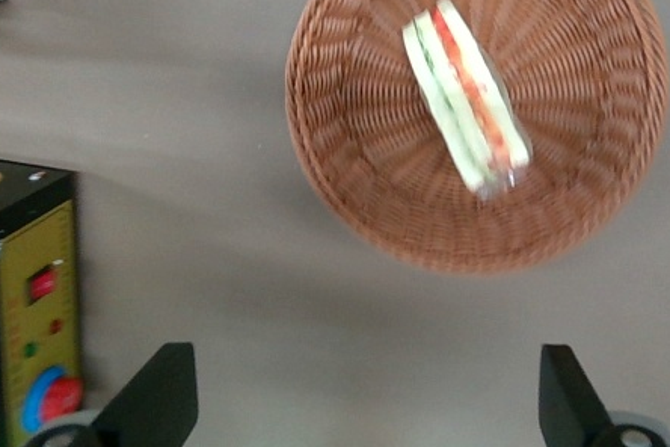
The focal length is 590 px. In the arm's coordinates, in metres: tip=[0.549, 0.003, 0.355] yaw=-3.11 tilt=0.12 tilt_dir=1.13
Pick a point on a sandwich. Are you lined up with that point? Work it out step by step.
Sandwich: at (465, 104)
Where the gripper would land: (421, 115)
Error right in the image ~ 0.035 m
Error up in the image ~ 0.024 m
Image right, in the arm's axes = (cos(yaw), sin(yaw)) = (cos(-3.11), sin(-3.11)) = (-1.000, -0.032)
Image up, in the arm's axes = (-sin(yaw), cos(yaw)) = (0.032, -1.000)
Move = error right * image right + error up * image up = 0.035 * (-1.000, -0.032) + 0.024 * (0.032, -1.000) = (-0.034, -0.025) m
Target = tip + move = (0.549, 0.003) + (-0.034, -0.025) = (0.515, -0.022) m
Distance to move = sqrt((-0.034)**2 + (-0.025)**2) = 0.042 m
Lined up (within 0.02 m)? 0.042 >= 0.02, so no
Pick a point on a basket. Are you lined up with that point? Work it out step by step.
Basket: at (343, 150)
Where the gripper would land: (421, 115)
Error right in the image ~ -0.067 m
Error up in the image ~ -0.028 m
Image right, in the arm's axes = (cos(yaw), sin(yaw)) = (cos(-3.11), sin(-3.11)) = (-1.000, -0.032)
Image up, in the arm's axes = (-sin(yaw), cos(yaw)) = (0.032, -1.000)
Move = error right * image right + error up * image up = -0.067 * (-1.000, -0.032) + (-0.028) * (0.032, -1.000) = (0.066, 0.030) m
Target = tip + move = (0.549, 0.003) + (0.066, 0.030) = (0.615, 0.033) m
Distance to move = sqrt(0.066**2 + 0.030**2) = 0.072 m
Lined up (within 0.02 m)? 0.072 >= 0.02, so no
